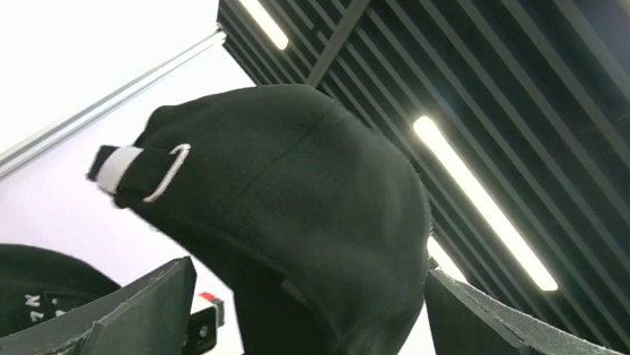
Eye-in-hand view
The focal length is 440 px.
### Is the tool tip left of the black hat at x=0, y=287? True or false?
false

